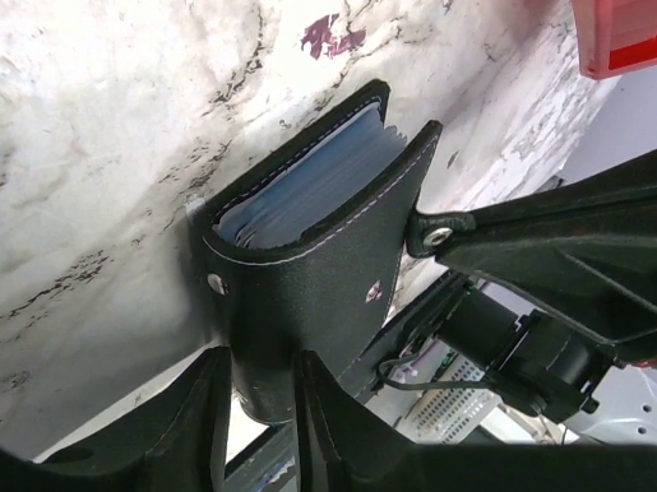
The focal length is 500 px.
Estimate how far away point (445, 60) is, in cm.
16.8
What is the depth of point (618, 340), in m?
0.18
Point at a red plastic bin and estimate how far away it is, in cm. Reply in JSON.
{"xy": [632, 26], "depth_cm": 18.5}
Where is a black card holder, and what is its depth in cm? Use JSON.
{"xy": [314, 293], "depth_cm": 12.9}
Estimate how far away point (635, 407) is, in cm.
39.4
